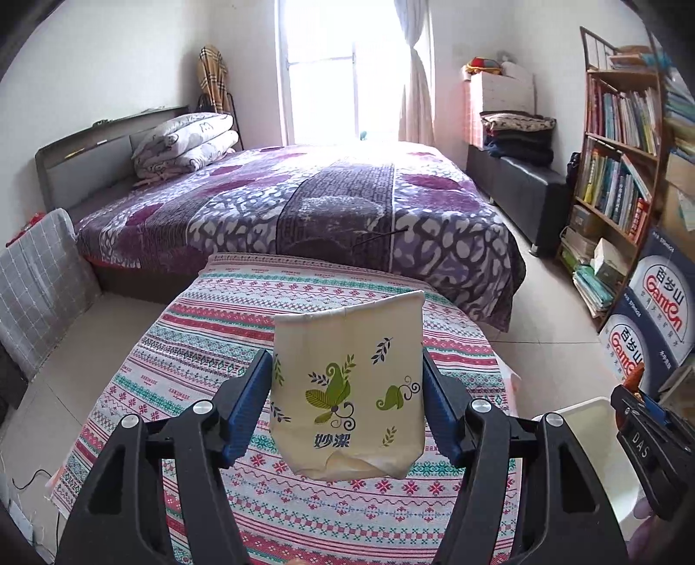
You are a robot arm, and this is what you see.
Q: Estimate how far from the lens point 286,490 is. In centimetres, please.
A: around 22.1 centimeters
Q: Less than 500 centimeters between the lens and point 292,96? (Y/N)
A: Y
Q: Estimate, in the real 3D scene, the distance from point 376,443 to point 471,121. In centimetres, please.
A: around 239.2 centimeters
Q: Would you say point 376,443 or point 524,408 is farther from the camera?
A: point 524,408
